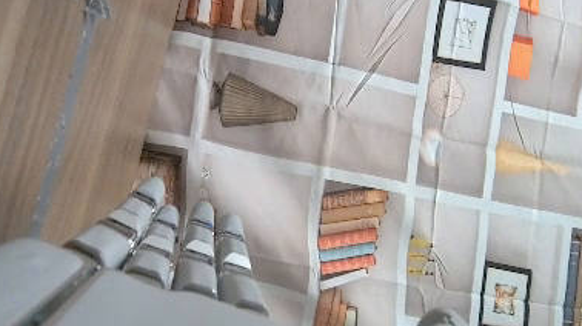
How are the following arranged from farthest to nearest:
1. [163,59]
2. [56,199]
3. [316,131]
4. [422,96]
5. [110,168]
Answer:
[422,96]
[316,131]
[163,59]
[110,168]
[56,199]

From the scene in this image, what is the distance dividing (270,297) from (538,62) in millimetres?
584

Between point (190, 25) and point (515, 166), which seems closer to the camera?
point (190, 25)

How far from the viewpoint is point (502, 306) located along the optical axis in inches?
24.38

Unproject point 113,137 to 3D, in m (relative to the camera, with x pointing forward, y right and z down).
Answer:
(0.341, -0.187, -0.025)

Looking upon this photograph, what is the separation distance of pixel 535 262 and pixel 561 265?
52 millimetres

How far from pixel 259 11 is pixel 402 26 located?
232 millimetres

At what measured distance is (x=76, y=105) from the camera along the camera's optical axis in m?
0.24

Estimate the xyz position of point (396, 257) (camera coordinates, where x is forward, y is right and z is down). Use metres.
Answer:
(0.576, 0.169, 0.146)

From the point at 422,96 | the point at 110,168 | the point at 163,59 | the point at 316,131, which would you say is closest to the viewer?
the point at 110,168

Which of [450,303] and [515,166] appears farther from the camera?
[515,166]

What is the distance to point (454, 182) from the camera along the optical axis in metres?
0.61

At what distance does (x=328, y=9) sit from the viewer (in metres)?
0.58

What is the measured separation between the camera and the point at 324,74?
570mm

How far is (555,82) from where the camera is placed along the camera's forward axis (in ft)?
2.22

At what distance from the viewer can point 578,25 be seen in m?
0.70

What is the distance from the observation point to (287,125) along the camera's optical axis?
54.9cm

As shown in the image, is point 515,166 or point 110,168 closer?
point 110,168

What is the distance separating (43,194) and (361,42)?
19.80 inches

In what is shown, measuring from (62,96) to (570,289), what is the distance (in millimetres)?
816

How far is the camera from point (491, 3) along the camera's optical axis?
0.65 meters

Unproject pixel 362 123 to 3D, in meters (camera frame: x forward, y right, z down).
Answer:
(0.579, 0.110, -0.055)

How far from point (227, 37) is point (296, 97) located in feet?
0.44
